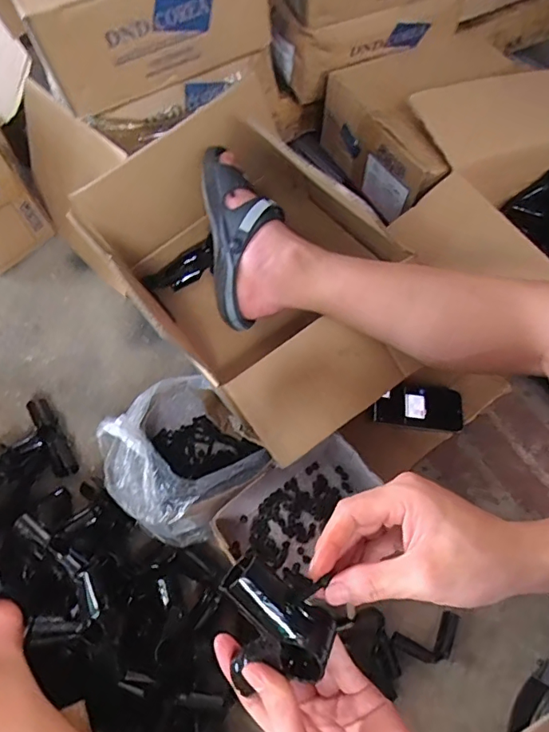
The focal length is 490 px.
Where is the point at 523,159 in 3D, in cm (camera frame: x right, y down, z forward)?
(40.4, -33.6, 79.4)

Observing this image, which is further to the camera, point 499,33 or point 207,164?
point 499,33

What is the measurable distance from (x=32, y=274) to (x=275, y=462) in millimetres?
628

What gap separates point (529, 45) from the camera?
1135mm

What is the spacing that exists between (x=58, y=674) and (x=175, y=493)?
0.22 metres

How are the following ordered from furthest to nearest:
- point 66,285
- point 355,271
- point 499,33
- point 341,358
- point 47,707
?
1. point 499,33
2. point 66,285
3. point 341,358
4. point 355,271
5. point 47,707

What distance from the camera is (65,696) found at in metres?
0.51

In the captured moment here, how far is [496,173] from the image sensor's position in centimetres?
82.2

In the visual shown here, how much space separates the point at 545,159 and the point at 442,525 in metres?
0.74

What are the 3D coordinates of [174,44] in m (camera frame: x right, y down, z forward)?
(-0.144, -0.464, 0.706)

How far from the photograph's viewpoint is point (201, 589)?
64.2 cm

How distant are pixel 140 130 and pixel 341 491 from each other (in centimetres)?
64.6

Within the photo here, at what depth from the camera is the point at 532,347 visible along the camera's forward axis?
1.686 feet

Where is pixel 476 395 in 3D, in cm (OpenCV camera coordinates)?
(33.4, 4.9, 80.8)

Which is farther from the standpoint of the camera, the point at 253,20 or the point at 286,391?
the point at 253,20

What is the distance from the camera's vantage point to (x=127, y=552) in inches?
26.51

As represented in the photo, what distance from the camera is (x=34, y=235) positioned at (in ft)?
3.04

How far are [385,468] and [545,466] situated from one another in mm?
239

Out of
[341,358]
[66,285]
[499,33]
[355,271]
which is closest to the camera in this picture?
[355,271]

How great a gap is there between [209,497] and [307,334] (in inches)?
9.38

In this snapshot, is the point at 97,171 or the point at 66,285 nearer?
the point at 97,171

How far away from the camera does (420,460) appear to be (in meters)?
0.74

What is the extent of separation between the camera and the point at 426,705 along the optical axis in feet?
1.92
